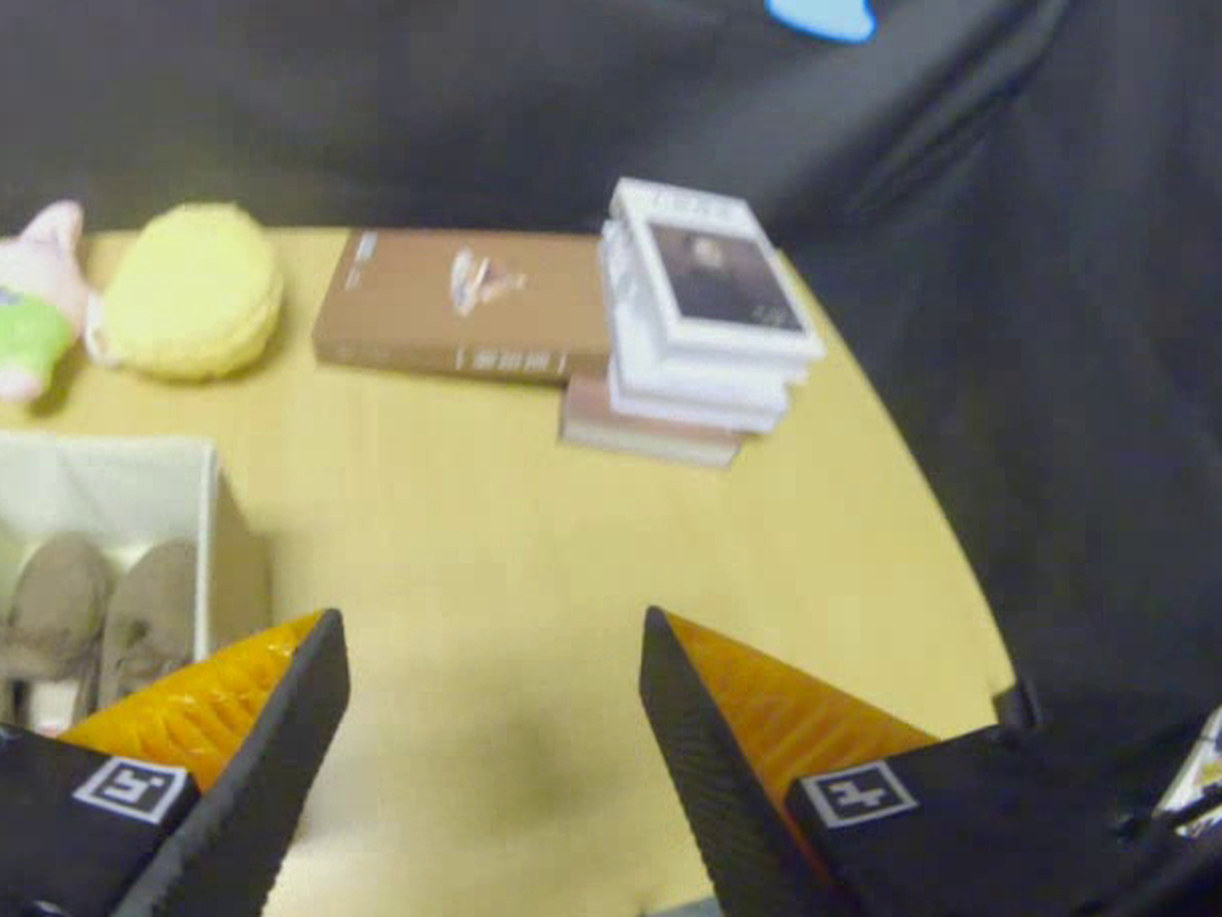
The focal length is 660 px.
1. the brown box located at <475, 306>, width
Roughly 10.2 inches.
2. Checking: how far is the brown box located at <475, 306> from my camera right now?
Around 23.1 inches.
